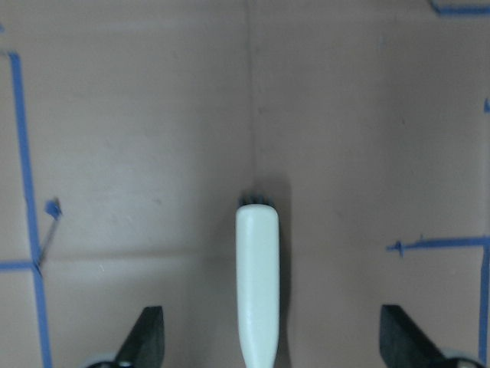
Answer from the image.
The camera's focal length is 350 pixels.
Measure how far the white brush handle @ (257,220) is from the gripper's fingertips. No need to be exact.
18 cm.
